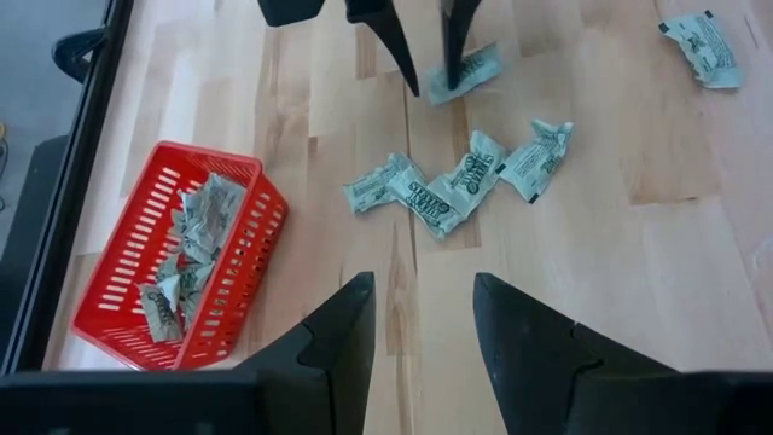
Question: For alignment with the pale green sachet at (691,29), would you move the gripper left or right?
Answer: I'm going with right.

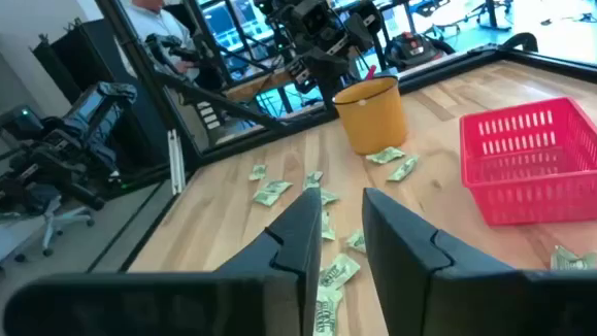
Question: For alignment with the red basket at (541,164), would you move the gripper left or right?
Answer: I'm going with right.

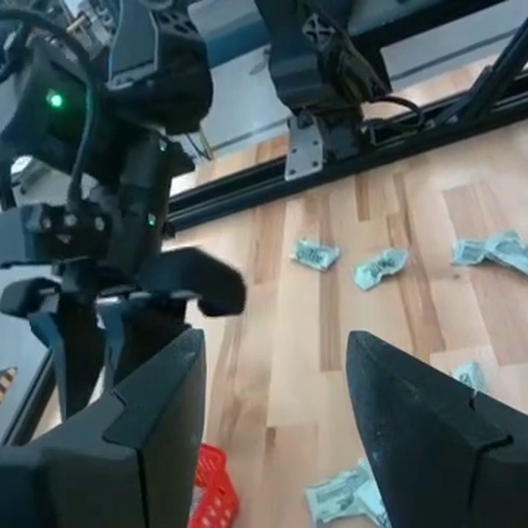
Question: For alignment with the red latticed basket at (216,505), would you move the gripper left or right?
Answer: I'm going with left.

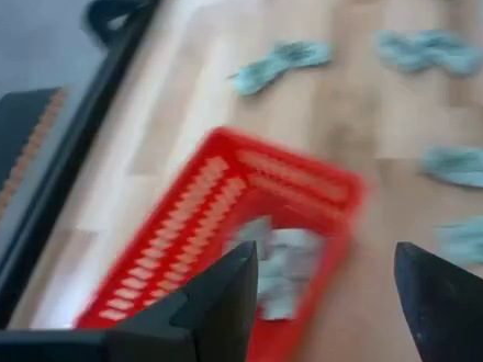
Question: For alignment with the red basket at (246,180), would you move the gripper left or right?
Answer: I'm going with left.

